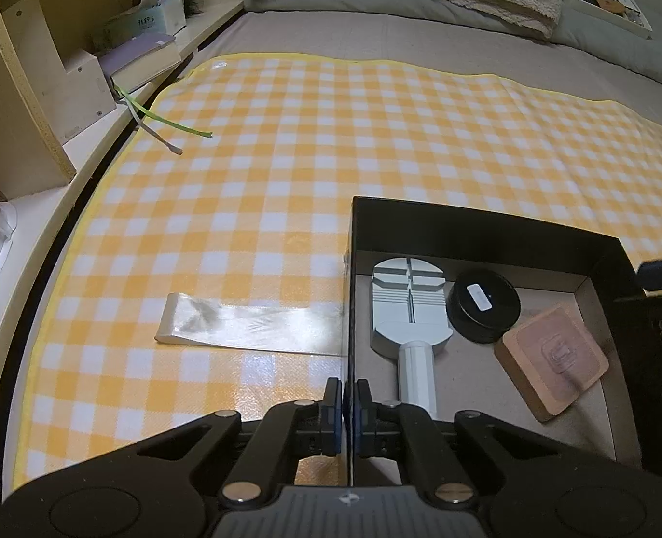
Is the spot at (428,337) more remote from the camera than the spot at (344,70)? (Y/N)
N.
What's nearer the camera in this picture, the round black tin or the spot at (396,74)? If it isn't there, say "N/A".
The round black tin.
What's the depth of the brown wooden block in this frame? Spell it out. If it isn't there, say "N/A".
Two hundred one millimetres.
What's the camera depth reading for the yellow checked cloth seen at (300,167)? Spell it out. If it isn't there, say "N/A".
Three hundred twenty-two millimetres.
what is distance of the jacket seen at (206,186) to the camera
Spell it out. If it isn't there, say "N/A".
N/A
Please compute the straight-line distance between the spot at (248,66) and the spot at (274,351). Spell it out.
Four hundred twenty-one millimetres.
